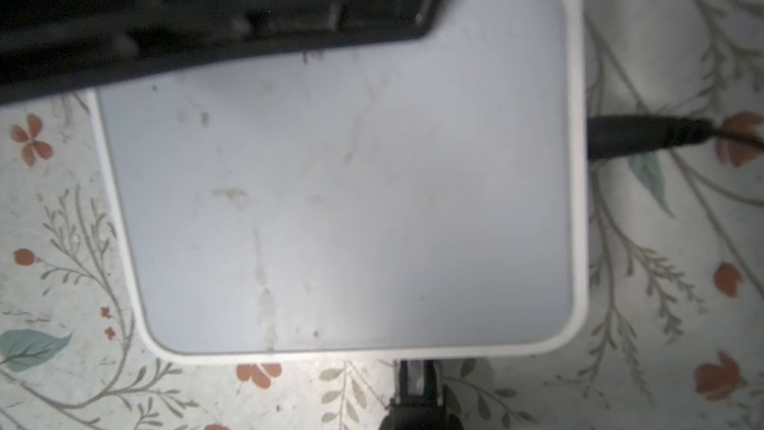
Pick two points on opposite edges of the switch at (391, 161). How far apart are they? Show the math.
True size ≈ 10.8 cm
Edges: (101, 171), (586, 155)
Apparent size = √((586 - 101)² + (171 - 155)²) = 485 px
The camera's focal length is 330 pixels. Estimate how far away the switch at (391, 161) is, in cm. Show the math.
Distance from the camera = focal length · true size / apparent size = 330 · 10.8 / 485 = 7.3 cm
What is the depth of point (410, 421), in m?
0.08
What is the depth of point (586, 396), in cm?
9.0
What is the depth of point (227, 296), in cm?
7.9
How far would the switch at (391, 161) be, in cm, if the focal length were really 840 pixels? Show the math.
Distance from the camera = focal length · true size / apparent size = 840 · 10.8 / 485 = 18.7 cm
